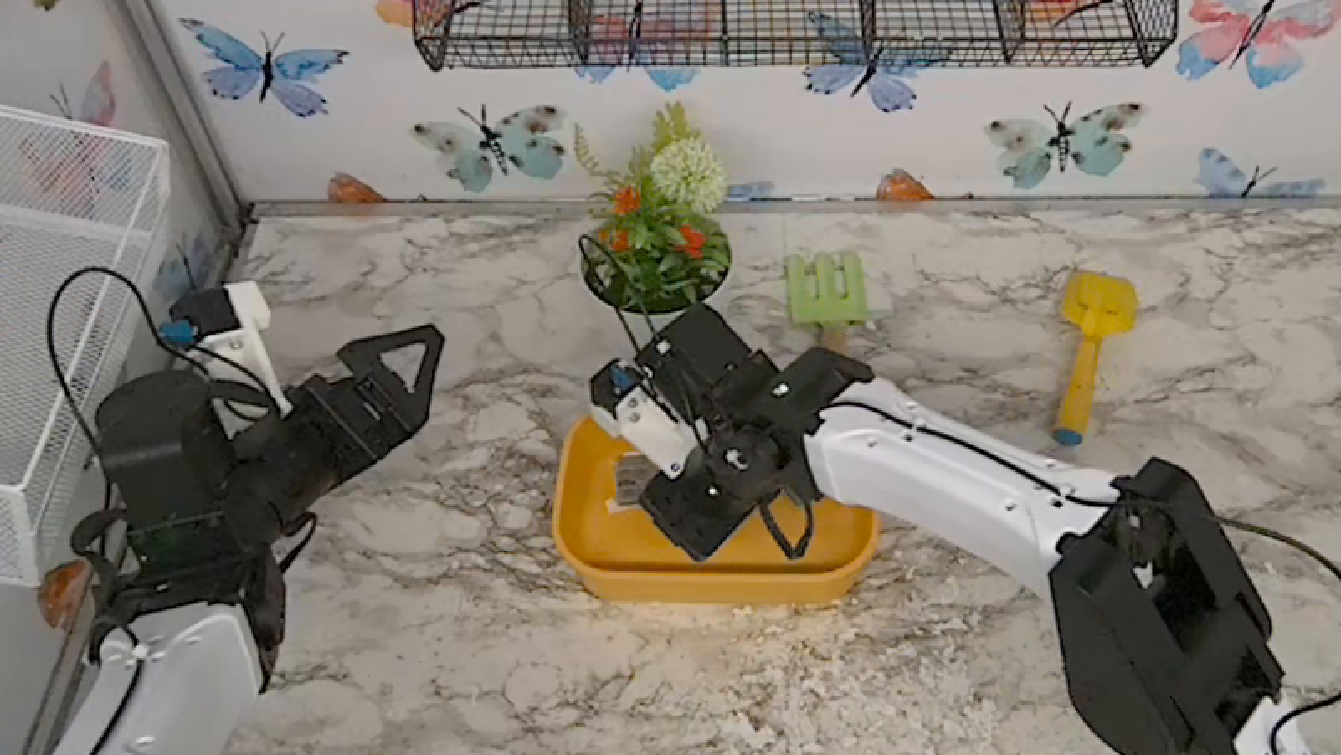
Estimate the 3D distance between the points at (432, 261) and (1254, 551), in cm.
76.9
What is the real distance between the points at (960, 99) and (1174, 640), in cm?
69.9
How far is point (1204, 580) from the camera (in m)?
0.61
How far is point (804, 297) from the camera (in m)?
1.17
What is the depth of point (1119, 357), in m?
1.12
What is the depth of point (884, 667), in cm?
93.8
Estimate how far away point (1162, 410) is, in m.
1.09
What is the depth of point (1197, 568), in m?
0.61
